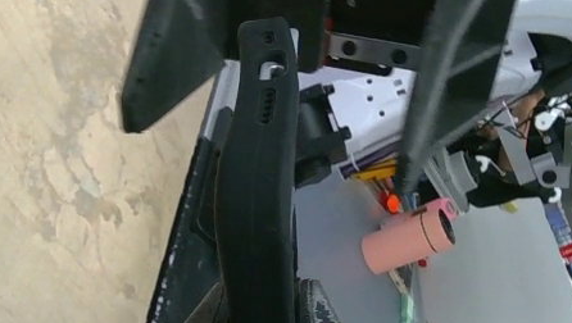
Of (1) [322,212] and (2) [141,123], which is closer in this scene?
(2) [141,123]

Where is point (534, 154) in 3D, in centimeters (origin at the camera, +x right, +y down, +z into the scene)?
(42.0, -1.1, 92.3)

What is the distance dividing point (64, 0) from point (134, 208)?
0.668 feet

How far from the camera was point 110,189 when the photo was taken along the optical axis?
0.465 m

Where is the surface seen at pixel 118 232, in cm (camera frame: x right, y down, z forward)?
(-13.7, 5.9, 45.2)

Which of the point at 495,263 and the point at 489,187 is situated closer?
the point at 489,187

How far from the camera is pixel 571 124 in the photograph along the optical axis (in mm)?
913

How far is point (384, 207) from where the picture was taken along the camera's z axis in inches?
41.16

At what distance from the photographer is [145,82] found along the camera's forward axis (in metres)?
0.161

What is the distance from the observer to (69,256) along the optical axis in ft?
1.309

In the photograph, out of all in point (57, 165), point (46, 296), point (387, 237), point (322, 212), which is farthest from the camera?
point (387, 237)

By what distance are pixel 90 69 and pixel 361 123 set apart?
0.253m

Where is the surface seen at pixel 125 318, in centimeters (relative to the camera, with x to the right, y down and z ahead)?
(-12.3, 12.1, 41.8)

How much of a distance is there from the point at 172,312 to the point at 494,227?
7.757ft

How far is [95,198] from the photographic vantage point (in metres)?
0.446

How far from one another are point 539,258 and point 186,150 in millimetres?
2334

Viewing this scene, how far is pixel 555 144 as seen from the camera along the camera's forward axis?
3.094 ft

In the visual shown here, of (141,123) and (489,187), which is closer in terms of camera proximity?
(141,123)

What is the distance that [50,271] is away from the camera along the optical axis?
380 mm

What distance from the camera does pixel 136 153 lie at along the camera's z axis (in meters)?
0.514

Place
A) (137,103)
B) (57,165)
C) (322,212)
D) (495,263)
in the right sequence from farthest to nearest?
(495,263) → (322,212) → (57,165) → (137,103)

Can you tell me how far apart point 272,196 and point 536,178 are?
0.917 metres

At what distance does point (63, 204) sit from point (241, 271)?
0.366 metres
